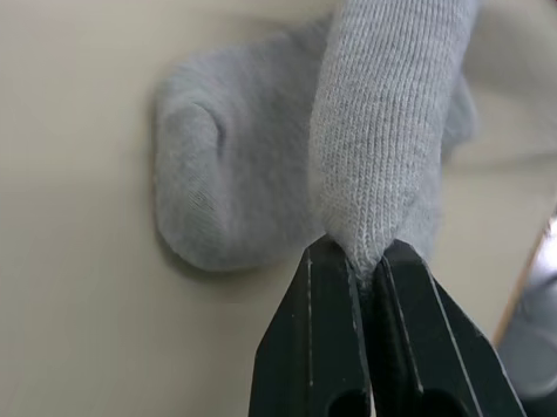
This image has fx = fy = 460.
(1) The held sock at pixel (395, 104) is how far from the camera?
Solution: 9.1 cm or so.
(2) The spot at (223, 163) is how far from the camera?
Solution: 13.8 cm or so.
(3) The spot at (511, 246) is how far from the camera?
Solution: 20.1 cm or so.
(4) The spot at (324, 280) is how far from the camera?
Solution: 7.3 cm or so.
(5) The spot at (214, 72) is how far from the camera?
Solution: 14.8 cm or so.
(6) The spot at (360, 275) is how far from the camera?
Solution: 7.7 cm or so.
